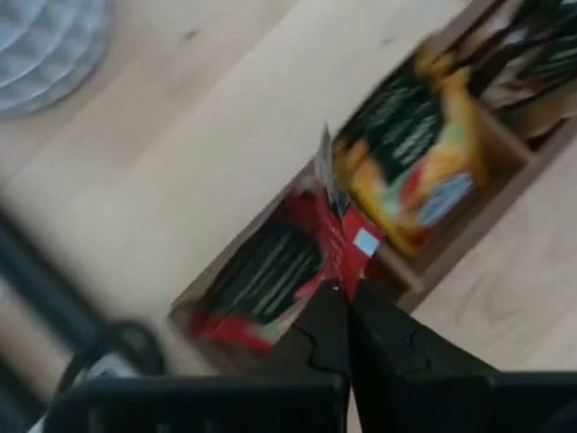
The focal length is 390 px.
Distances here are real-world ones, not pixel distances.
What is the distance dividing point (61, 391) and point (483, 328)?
0.728ft

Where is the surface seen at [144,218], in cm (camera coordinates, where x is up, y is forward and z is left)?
(-0.1, 22.5, 8.2)

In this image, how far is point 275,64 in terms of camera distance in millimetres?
233

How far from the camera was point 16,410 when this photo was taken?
196 millimetres

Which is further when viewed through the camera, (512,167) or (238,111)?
(238,111)

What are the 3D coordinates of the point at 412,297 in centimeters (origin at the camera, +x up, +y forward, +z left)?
(-3.6, 16.9, -5.5)

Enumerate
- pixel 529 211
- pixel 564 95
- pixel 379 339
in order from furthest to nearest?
pixel 529 211 → pixel 564 95 → pixel 379 339

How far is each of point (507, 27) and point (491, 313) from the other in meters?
0.145

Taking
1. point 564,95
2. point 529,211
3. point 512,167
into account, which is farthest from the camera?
point 529,211

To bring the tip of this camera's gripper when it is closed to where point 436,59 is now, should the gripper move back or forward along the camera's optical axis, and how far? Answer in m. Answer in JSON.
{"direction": "forward", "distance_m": 0.042}

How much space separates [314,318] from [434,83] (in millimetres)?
119

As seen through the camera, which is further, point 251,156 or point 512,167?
point 251,156

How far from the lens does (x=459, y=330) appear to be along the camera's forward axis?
0.211 meters

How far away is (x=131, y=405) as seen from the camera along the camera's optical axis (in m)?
0.036

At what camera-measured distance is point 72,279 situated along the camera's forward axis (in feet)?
0.731

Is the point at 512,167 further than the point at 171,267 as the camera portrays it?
No

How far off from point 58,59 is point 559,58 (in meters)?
0.234

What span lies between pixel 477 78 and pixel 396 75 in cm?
3.8

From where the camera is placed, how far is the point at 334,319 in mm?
77

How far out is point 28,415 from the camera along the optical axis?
194 millimetres

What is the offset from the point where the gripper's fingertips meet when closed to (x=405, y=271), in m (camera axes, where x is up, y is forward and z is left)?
(-0.004, 0.060, -0.037)

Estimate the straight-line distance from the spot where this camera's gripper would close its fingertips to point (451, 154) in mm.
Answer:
98

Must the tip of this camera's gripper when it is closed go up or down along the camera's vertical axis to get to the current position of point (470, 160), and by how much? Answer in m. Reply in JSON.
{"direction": "up", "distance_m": 0.046}

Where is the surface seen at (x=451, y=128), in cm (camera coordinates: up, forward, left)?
(3.8, 16.5, -7.0)

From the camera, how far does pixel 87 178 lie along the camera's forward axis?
229 mm

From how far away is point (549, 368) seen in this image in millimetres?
207

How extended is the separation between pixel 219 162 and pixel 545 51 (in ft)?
0.542
